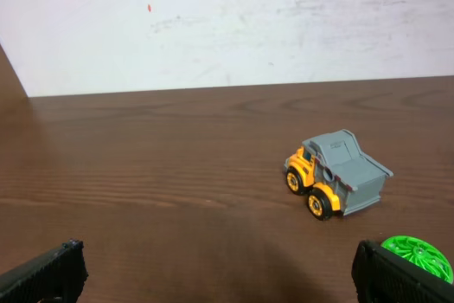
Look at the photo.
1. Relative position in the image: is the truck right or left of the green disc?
left
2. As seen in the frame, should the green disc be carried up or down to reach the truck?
up
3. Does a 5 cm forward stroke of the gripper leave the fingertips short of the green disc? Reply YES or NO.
YES.
